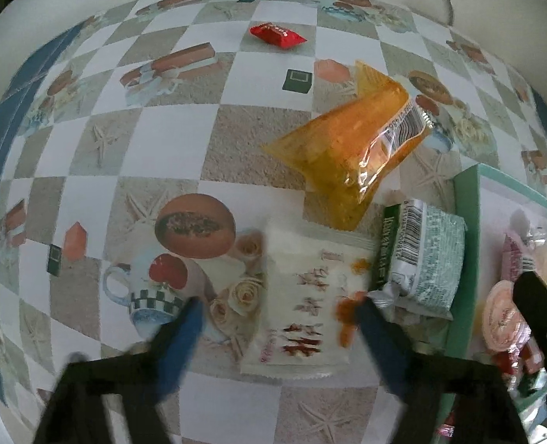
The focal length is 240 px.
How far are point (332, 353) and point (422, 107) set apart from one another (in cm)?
20.3

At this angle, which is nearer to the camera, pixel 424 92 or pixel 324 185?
pixel 324 185

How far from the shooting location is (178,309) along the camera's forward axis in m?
0.131

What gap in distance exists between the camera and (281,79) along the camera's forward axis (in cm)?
16.2

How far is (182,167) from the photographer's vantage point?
0.148 metres

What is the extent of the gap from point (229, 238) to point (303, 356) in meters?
0.079

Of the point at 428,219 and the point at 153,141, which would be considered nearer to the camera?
the point at 428,219

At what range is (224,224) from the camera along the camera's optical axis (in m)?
0.141

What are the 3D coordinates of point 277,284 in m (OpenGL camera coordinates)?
(0.002, -0.031, -0.115)

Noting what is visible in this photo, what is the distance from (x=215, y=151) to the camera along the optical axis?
150 millimetres

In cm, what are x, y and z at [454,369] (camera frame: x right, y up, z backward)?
(6.0, -4.8, -5.0)

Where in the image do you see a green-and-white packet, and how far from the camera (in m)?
(423,262), 0.110 m

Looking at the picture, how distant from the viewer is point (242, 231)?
5.52 inches

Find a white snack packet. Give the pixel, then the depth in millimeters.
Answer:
[307,300], 113 millimeters

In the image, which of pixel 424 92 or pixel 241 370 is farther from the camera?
pixel 424 92

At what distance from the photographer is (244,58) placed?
0.167 m

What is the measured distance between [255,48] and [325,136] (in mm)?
133

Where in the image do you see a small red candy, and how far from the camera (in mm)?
[278,34], 153 mm

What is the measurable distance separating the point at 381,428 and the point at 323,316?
0.383 ft

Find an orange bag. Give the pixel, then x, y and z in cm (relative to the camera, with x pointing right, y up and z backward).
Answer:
(354,145), at (3.9, 3.8, -10.7)

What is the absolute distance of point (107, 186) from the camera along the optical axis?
5.73 inches
